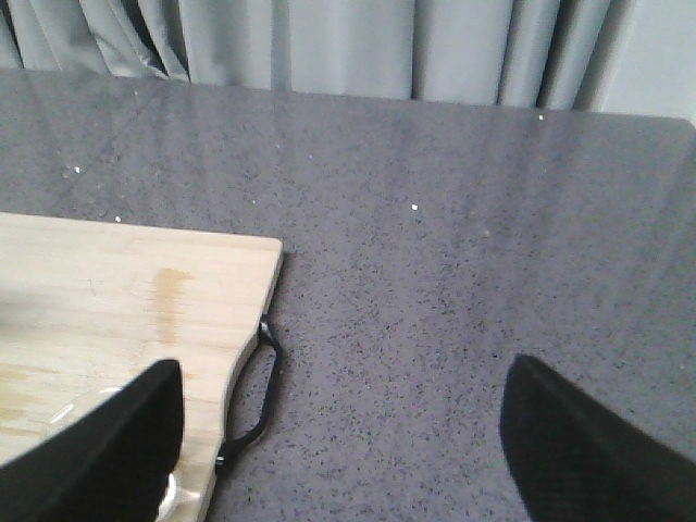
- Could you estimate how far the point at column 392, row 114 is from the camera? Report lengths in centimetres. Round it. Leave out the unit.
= 66
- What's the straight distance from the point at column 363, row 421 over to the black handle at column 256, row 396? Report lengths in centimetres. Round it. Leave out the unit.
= 7
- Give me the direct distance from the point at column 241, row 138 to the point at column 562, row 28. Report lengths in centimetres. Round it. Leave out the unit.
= 40
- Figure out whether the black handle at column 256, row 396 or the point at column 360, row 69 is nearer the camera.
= black handle at column 256, row 396
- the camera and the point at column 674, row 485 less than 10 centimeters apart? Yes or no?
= yes
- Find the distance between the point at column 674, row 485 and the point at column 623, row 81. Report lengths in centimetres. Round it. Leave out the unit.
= 70
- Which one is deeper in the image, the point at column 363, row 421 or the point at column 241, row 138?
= point at column 241, row 138
